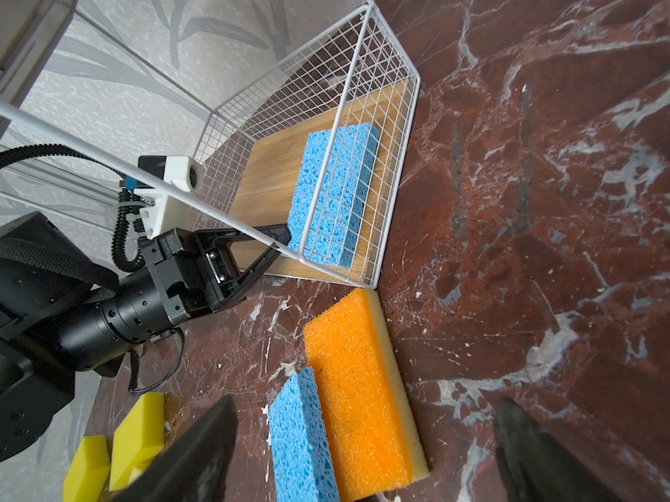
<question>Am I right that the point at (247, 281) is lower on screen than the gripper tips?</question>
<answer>no</answer>
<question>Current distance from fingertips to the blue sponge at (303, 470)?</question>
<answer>13.4 centimeters</answer>
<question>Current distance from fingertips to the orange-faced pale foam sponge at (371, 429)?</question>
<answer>10.8 centimeters</answer>
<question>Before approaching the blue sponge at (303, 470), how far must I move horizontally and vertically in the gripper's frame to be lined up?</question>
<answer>3.5 centimeters left; 12.1 centimeters down</answer>
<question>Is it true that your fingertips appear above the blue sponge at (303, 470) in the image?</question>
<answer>yes</answer>
